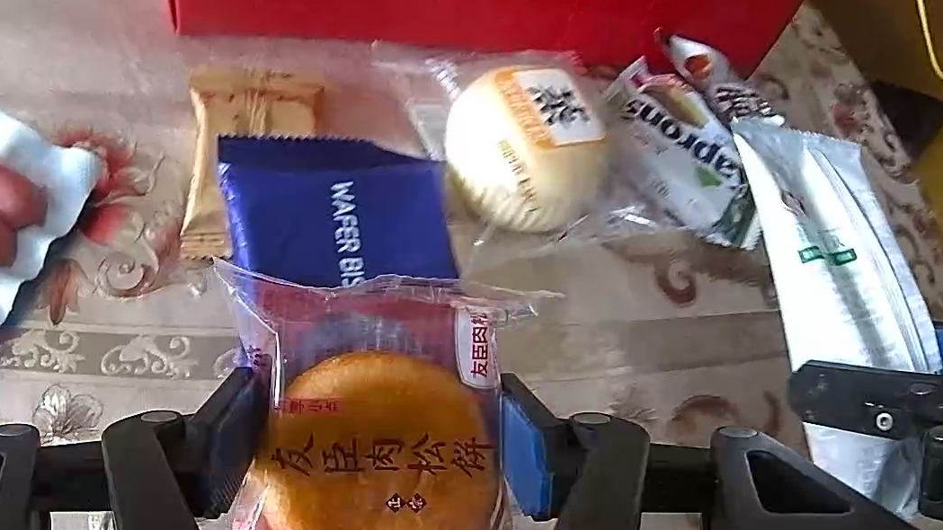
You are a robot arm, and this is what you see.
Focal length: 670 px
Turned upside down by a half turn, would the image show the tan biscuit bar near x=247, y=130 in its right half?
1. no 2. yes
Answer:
2.
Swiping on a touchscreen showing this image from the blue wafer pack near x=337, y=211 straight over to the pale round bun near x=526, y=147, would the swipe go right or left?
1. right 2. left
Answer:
1.
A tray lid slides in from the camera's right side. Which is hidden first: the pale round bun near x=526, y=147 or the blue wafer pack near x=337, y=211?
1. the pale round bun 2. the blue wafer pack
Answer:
1.
